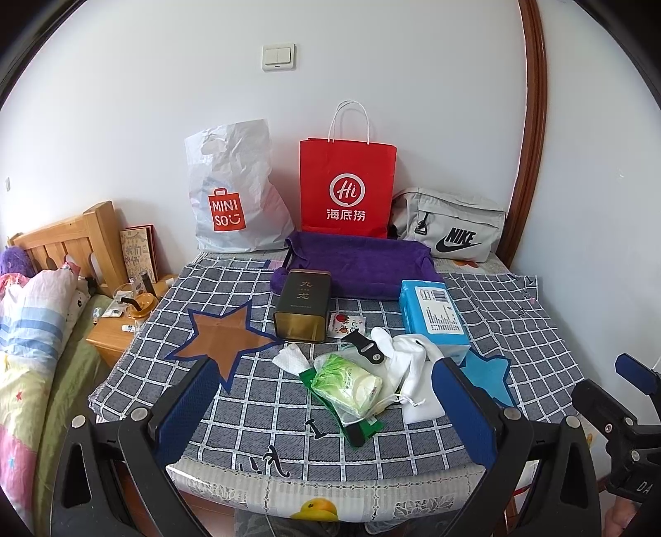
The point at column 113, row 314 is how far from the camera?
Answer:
622 mm.
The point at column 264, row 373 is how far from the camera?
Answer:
346 mm.
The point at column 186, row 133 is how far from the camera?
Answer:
571 mm.
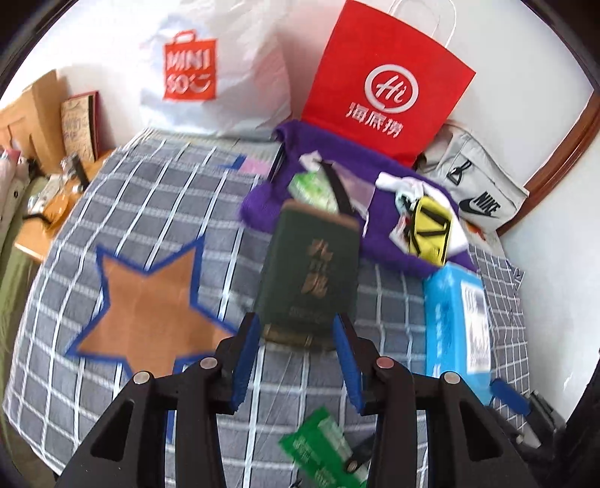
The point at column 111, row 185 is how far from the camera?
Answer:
219 mm.
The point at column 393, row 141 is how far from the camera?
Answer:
337 mm.
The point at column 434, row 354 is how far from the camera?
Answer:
224 mm.
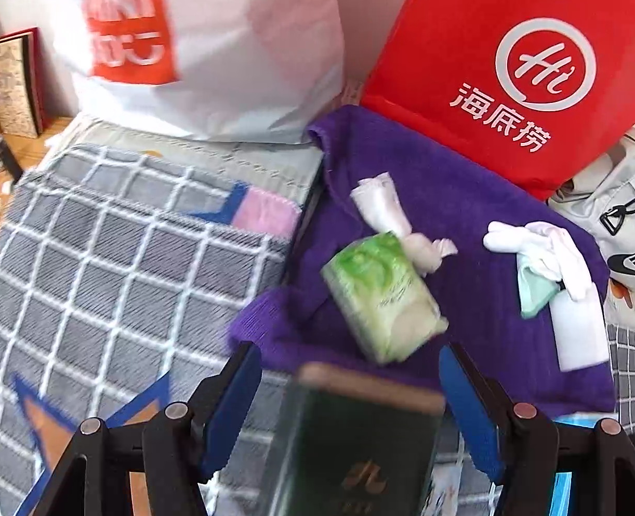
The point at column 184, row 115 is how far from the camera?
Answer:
199 mm.
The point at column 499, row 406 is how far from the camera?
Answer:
70 mm.
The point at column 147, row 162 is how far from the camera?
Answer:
222 mm.
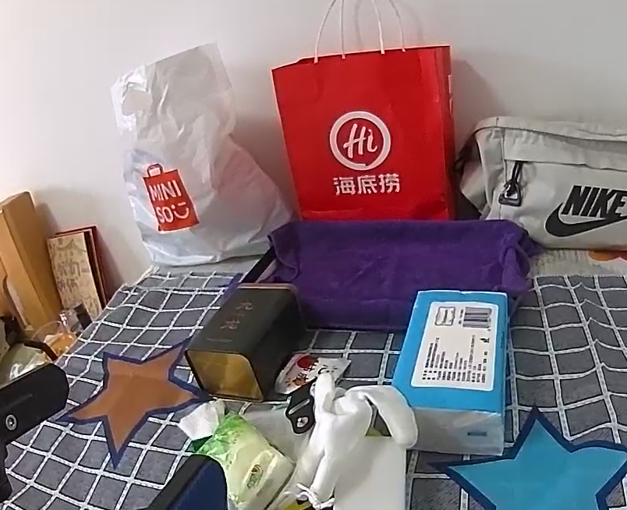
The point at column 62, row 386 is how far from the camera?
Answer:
167 mm.
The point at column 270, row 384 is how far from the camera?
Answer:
467 mm.
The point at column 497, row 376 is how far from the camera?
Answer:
345 mm.
